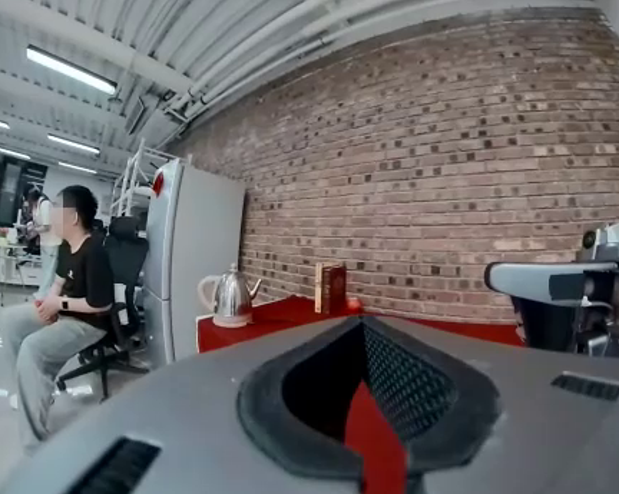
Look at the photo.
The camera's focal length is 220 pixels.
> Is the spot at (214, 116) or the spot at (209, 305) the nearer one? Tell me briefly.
Closer: the spot at (209, 305)
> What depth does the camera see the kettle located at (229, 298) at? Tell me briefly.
Looks like 0.85 m.
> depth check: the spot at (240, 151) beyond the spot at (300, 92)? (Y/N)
Y
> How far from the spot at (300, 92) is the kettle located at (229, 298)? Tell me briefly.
Somewhere around 1.50 m.
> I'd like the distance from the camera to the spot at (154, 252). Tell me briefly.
I'd estimate 1.33 m.
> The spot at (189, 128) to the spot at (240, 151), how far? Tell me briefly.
approx 1.71 m
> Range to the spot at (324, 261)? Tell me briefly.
Roughly 1.23 m.
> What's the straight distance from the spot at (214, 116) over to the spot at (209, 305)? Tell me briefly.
Around 2.40 m, point to point.
